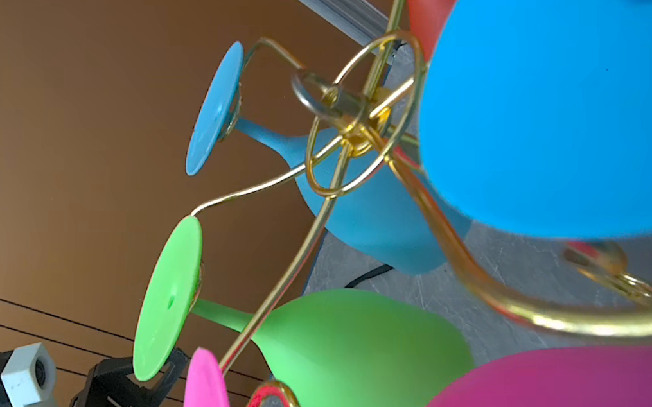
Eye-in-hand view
* **estimated depth of the spot at <166, 42>:** 0.649 meters.
* **range the spot at <337, 99> to the spot at <81, 327>:** 0.632 meters.
* **further back: the spot at <81, 327> or the spot at <239, 239>:** The spot at <239, 239>.
